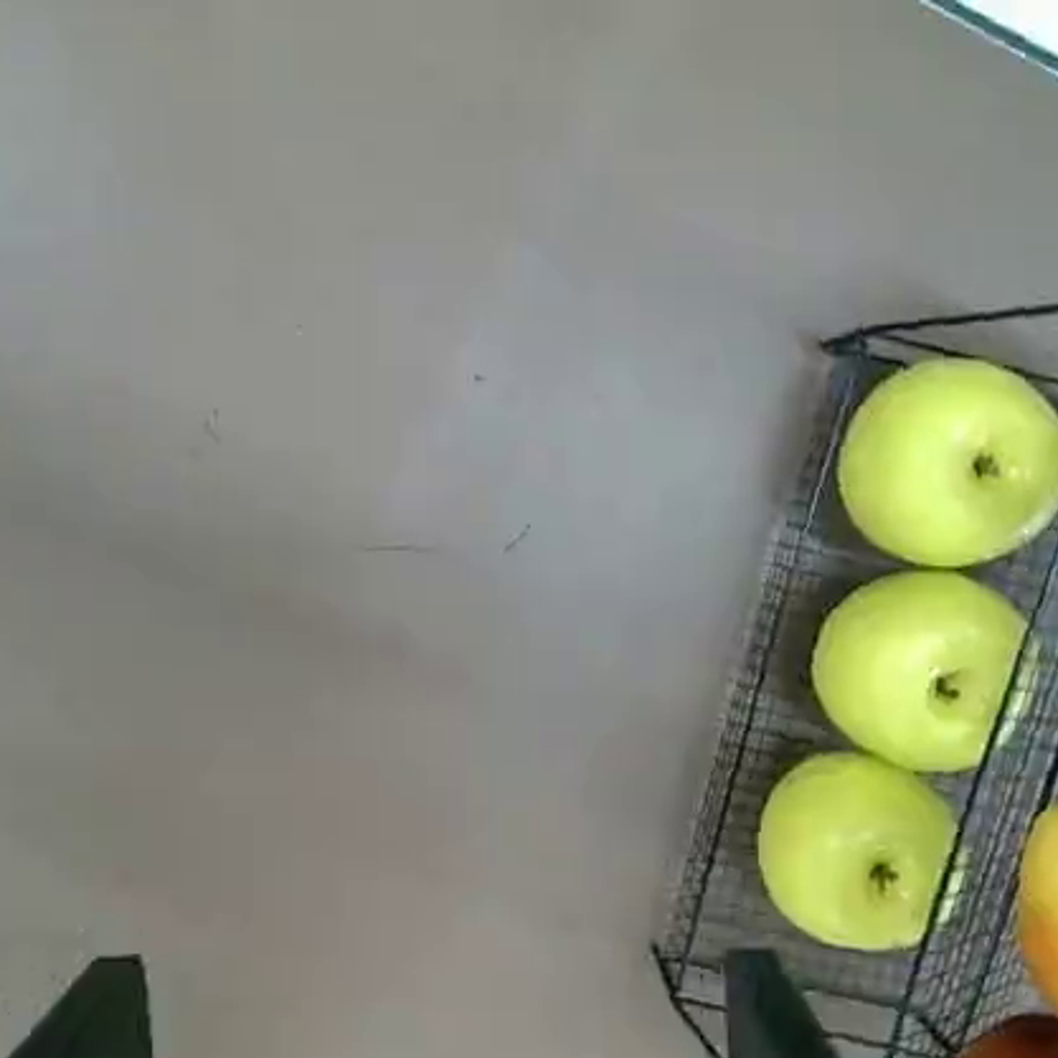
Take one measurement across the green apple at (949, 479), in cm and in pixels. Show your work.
Real size ≈ 10.6 cm
Endpoints: (917, 561), (995, 365)
Size in pixels = √((995 - 917)² + (561 - 365)²) = 211 px
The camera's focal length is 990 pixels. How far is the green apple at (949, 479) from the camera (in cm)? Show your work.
Depth = focal length · real size / size in pixels = 990 · 10.6 / 211 = 49.7 cm
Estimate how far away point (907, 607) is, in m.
0.52
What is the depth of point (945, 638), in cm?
51.2
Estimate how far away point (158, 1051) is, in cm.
62.7
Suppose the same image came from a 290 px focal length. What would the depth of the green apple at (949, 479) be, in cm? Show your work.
Depth = focal length · real size / size in pixels = 290 · 10.6 / 211 = 14.6 cm
